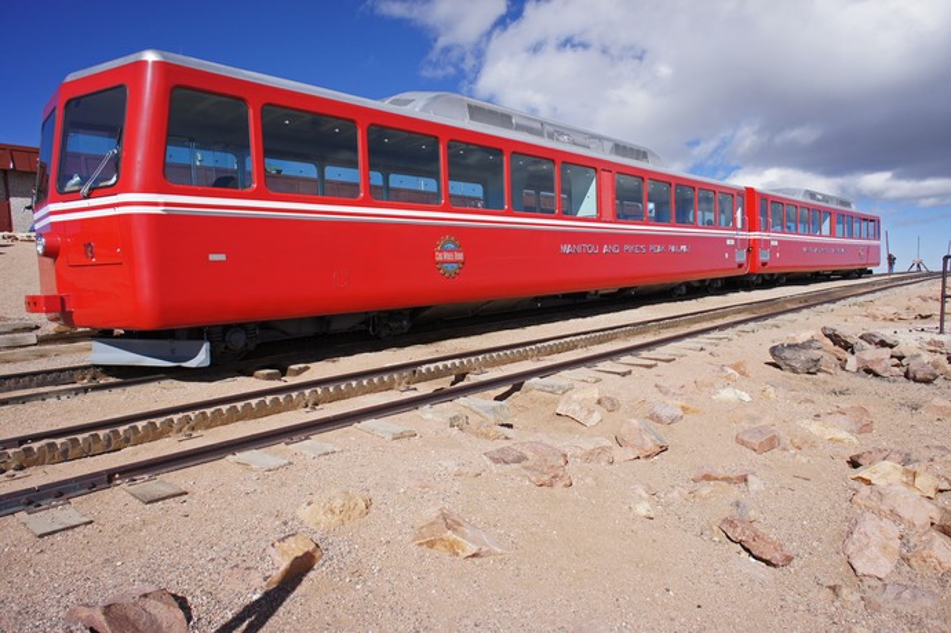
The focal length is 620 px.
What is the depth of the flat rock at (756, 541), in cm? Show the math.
Endpoints: (722, 519), (788, 565)
Physical span ≈ 39.8 cm
Span in pixels = √((788 − 722)² + (565 − 519)²) = 80 px
Distance from the camera = focal length × physical span ÷ span in pixels = 620 × 39.8 ÷ 80 = 308.4 cm
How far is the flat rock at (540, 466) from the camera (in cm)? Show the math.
Endpoints: (520, 466), (568, 466)
Physical span ≈ 28.9 cm
Span in pixels = 568 − 520 = 48 px
Distance from the camera = focal length × physical span ÷ span in pixels = 620 × 28.9 ÷ 48 = 373.3 cm
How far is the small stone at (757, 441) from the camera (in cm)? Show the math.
Endpoints: (735, 439), (779, 439)
Physical span ≈ 31.0 cm
Span in pixels = 779 − 735 = 44 px
Distance from the camera = focal length × physical span ÷ span in pixels = 620 × 31.0 ÷ 44 = 436.8 cm
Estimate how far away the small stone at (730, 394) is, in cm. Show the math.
Endpoints: (713, 395), (751, 398)
Physical span ≈ 33.3 cm
Span in pixels = √((751 − 713)² + (398 − 395)²) = 38 px
Distance from the camera = focal length × physical span ÷ span in pixels = 620 × 33.3 ÷ 38 = 543.3 cm
